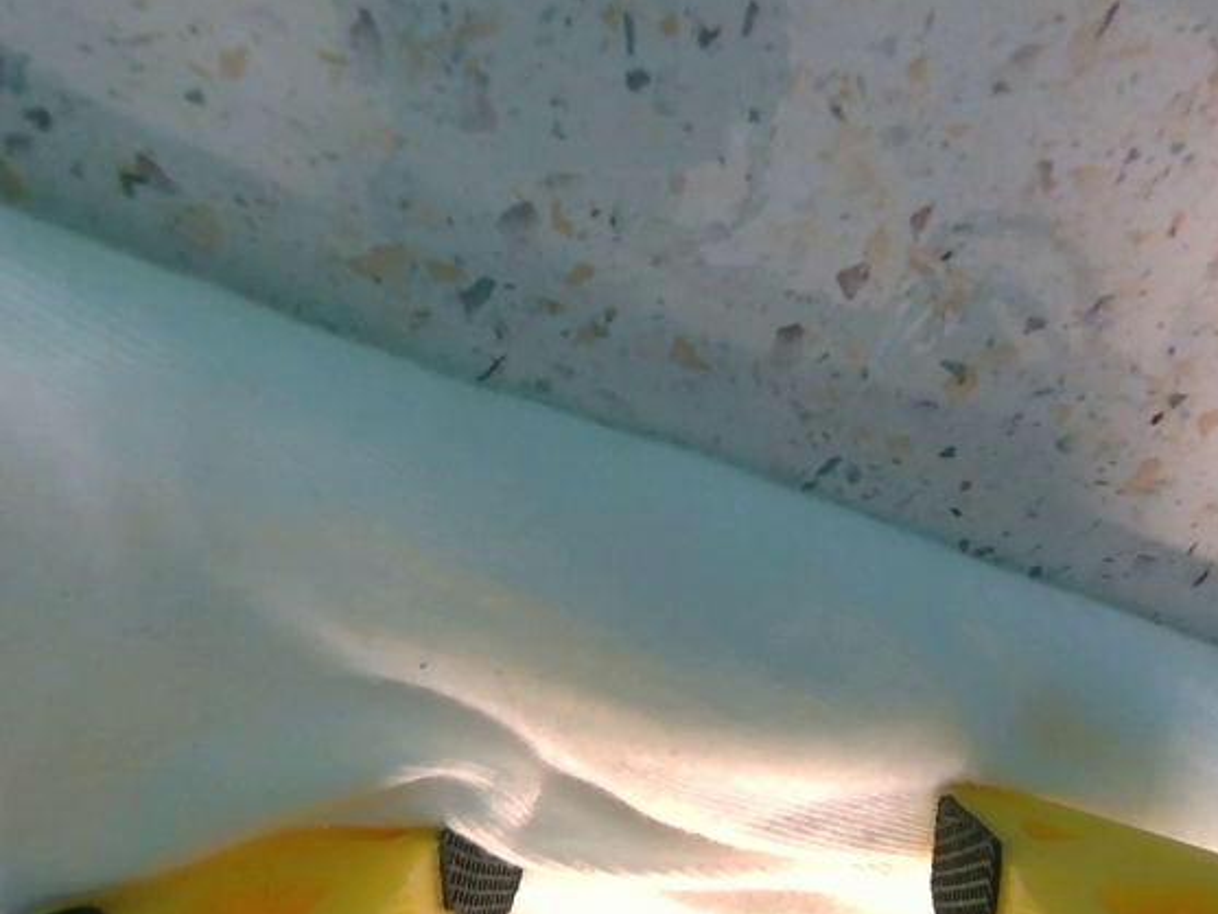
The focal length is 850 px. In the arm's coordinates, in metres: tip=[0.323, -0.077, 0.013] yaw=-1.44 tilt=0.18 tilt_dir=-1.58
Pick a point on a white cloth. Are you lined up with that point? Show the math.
White cloth: at (322, 580)
Going straight down, the gripper lands at: (711, 825)
Gap right in the picture ≈ -0.033 m
Gap up in the picture ≈ 0.036 m
Picture right, in the arm's axes = (cos(yaw), sin(yaw)) = (cos(-1.44), sin(-1.44)) = (0.130, -0.991)
Picture up, in the arm's axes = (-sin(yaw), cos(yaw)) = (0.991, 0.130)
Move = gap right × picture right + gap up × picture up = -0.033 × (0.130, -0.991) + 0.036 × (0.991, 0.130) = (0.031, 0.037) m
New position = tip + move = (0.323, -0.077) + (0.031, 0.037) = (0.354, -0.040) m
Distance to move = √(0.031² + 0.037²) = 0.048 m
Lined up (within 0.02 m)? 0.048 ≥ 0.02, so no
